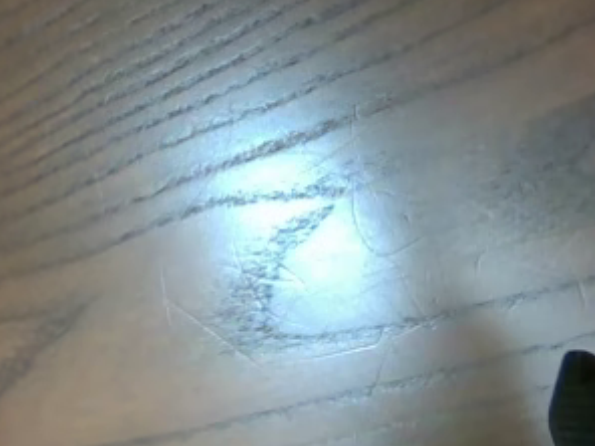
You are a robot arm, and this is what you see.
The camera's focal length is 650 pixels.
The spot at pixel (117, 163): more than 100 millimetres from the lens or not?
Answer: Yes
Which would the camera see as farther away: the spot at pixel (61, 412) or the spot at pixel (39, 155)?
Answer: The spot at pixel (61, 412)
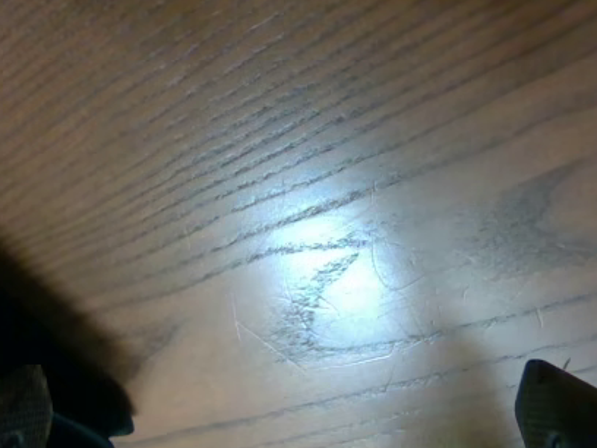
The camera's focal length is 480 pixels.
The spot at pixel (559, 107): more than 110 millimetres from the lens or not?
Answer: Yes
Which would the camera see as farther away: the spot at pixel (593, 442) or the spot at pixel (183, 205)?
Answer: The spot at pixel (183, 205)
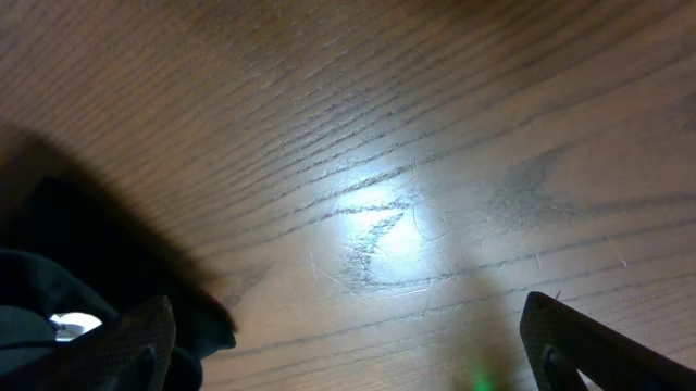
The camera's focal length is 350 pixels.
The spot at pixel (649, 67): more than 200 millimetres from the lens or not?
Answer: No
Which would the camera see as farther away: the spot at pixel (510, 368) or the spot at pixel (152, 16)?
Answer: The spot at pixel (510, 368)
